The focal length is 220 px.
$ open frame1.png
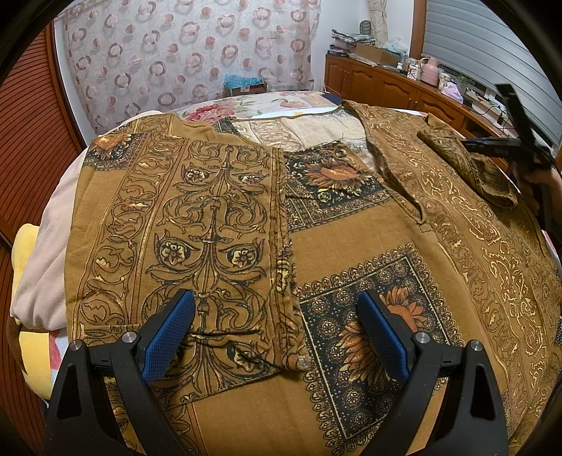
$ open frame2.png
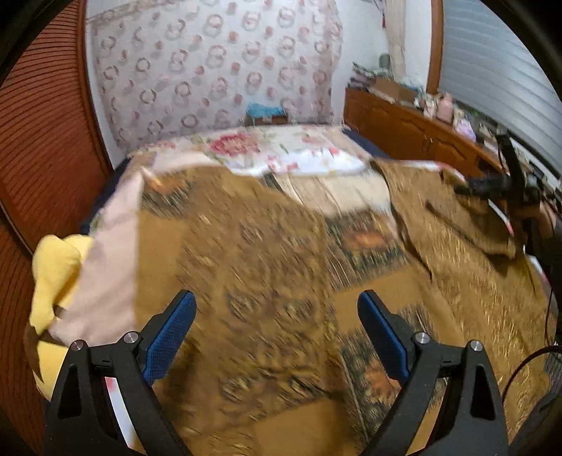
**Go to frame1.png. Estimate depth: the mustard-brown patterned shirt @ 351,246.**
12.9 centimeters

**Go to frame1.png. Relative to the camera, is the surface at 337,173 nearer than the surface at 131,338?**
no

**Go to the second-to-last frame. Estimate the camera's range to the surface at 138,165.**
14.0 centimeters

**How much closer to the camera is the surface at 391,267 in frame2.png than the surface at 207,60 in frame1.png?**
108.6 centimeters

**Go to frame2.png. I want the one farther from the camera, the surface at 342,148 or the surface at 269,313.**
the surface at 342,148

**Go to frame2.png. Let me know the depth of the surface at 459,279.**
16.3 centimeters

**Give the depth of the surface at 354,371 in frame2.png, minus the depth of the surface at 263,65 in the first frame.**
-131.8 centimeters

